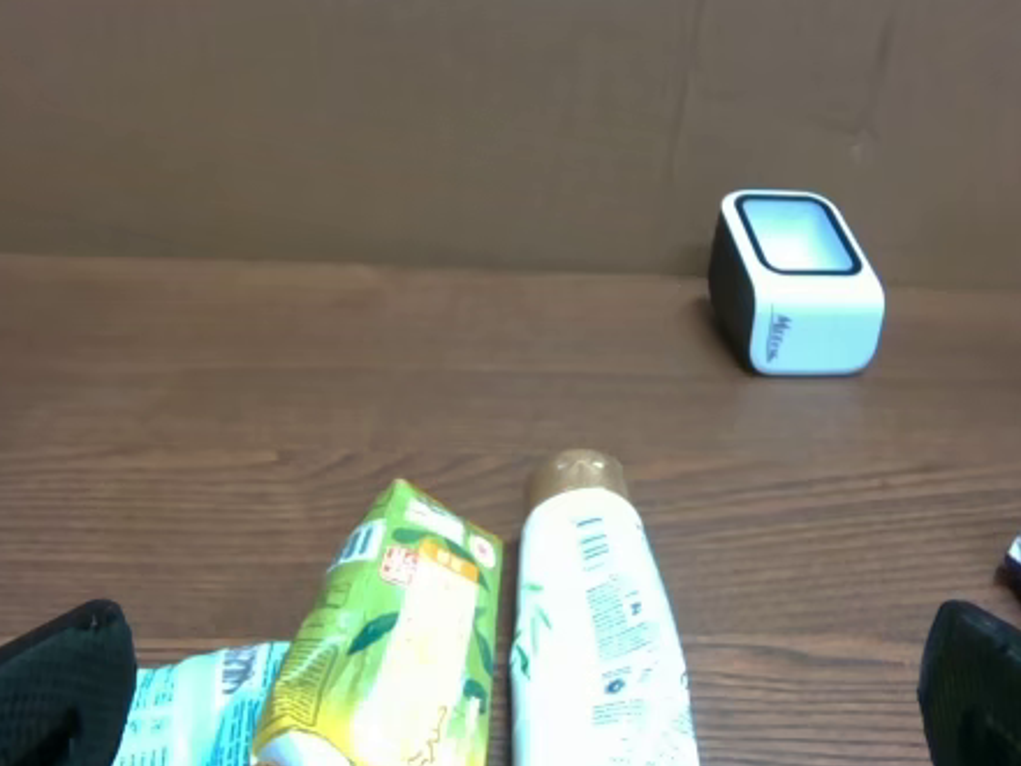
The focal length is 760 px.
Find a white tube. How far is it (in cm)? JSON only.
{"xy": [600, 704], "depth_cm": 23.6}
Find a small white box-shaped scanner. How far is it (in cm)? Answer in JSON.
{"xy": [792, 281], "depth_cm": 47.9}
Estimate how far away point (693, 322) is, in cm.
55.9
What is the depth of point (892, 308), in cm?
60.6
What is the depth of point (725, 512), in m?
0.378
